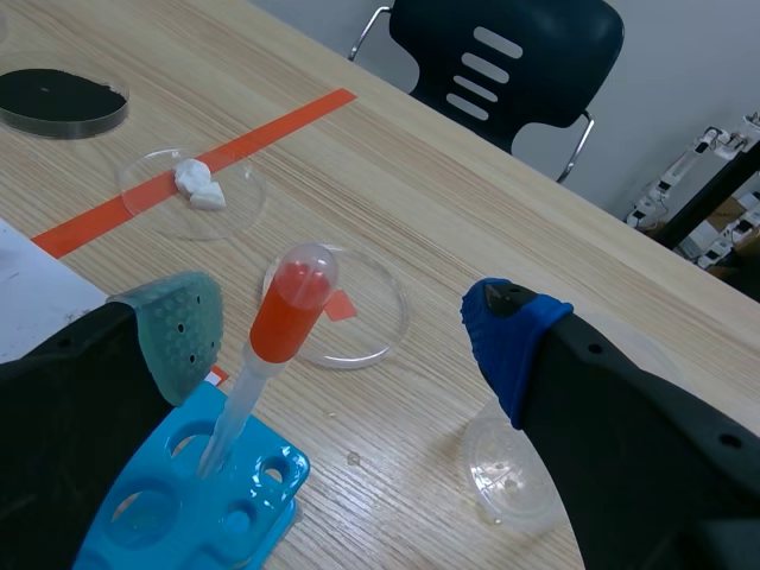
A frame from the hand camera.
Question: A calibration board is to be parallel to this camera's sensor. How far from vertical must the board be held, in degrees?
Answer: 46

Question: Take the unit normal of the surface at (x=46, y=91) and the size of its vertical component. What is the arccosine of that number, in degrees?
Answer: 2

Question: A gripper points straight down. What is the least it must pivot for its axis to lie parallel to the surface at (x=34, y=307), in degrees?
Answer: 89

